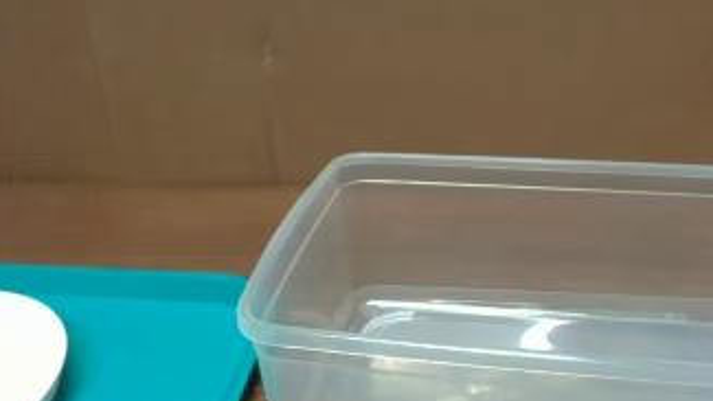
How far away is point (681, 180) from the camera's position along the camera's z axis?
386mm

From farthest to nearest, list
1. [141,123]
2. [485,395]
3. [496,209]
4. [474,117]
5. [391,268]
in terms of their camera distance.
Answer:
[141,123] > [474,117] > [391,268] > [496,209] > [485,395]

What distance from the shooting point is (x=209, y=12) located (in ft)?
1.938

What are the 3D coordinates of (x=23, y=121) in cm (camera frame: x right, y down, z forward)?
(-30.1, -7.1, 66.1)

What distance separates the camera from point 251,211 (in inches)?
23.86

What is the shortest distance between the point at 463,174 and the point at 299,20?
24.3 cm

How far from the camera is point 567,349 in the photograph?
1.315 feet

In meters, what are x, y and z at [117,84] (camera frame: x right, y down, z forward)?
(-0.206, -0.101, 0.631)

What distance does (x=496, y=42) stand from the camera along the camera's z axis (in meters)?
0.568

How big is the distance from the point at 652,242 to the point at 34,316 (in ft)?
1.201

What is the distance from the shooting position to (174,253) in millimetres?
543

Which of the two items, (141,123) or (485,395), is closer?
(485,395)

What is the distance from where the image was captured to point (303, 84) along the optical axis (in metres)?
0.606

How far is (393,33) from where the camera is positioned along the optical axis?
22.71 inches

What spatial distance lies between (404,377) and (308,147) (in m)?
0.395

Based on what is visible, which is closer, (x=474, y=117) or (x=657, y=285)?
(x=657, y=285)

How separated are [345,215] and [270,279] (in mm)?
115

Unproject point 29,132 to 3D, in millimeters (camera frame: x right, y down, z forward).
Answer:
(-296, -62, 664)

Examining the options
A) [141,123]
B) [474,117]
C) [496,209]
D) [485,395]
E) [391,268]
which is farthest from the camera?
[141,123]

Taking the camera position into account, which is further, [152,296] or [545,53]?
[545,53]

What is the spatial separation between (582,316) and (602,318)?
0.012m

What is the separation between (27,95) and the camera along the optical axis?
0.648 m

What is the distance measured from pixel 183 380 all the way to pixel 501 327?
0.612ft
